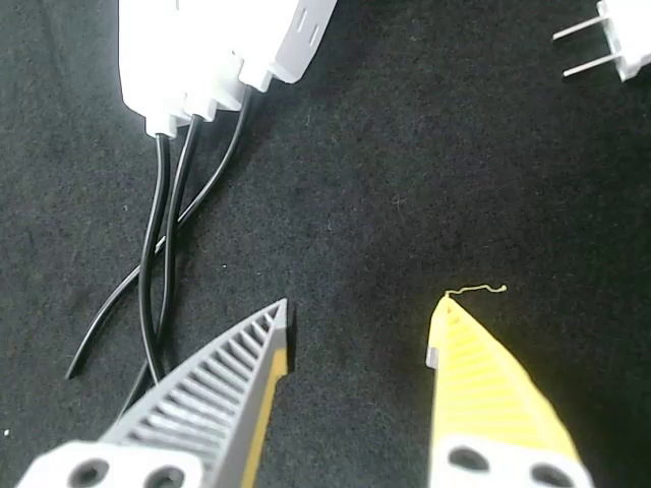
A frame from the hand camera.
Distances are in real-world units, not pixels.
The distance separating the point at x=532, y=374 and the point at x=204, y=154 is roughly 0.14 m.
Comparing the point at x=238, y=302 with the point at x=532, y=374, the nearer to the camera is the point at x=532, y=374.
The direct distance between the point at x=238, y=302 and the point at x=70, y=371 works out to 0.08 m.
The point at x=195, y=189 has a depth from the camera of 0.18 m.
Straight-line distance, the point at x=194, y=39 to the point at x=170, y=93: 0.02 m.
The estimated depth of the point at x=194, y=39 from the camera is 0.16 m.
